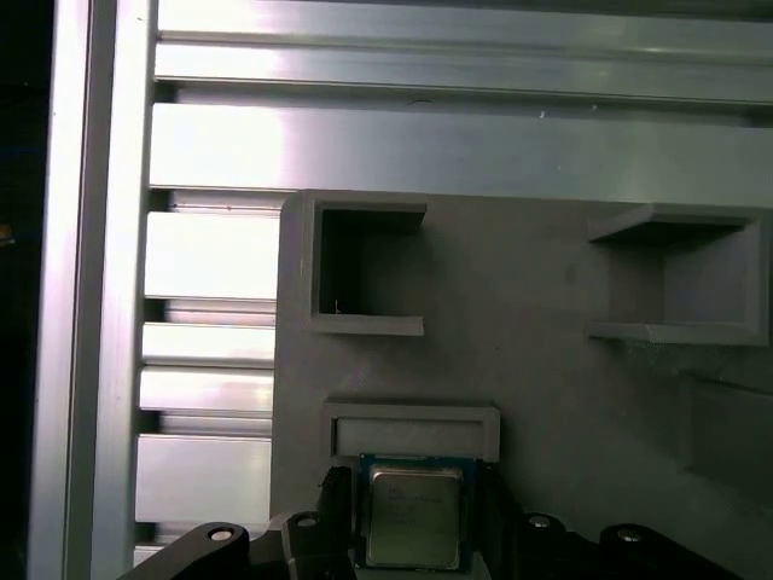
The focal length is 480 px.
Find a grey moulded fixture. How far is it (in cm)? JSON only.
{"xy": [689, 274], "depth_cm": 15.3}
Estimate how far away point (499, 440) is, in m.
0.155
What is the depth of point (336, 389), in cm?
16.4
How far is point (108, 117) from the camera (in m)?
0.174
